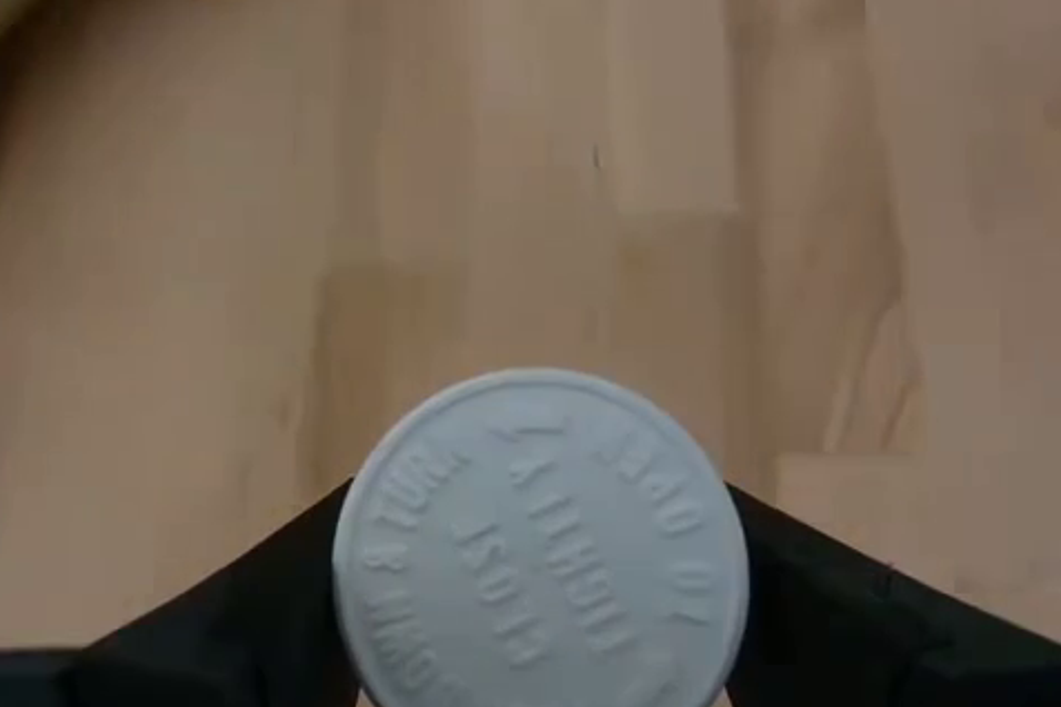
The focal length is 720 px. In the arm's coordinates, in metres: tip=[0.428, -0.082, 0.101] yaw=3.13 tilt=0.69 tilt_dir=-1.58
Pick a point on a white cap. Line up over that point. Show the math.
White cap: at (546, 588)
Going straight down, the gripper lands at: (545, 520)
Offset right in the picture ≈ -0.003 m
Offset up in the picture ≈ -0.013 m
Picture right, in the arm's axes = (cos(yaw), sin(yaw)) = (cos(3.13), sin(3.13)) = (-1.000, 0.012)
Picture up, in the arm's axes = (-sin(yaw), cos(yaw)) = (-0.012, -1.000)
Move = offset right × picture right + offset up × picture up = -0.003 × (-1.000, 0.012) + (-0.013) × (-0.012, -1.000) = (0.003, 0.013) m
Goal = tip + move = (0.428, -0.082) + (0.003, 0.013) = (0.431, -0.069) m
Length of the move = √(0.003² + 0.013²) = 0.013 m
Lined up before moving (within 0.02 m)? 0.013 < 0.02, so yes
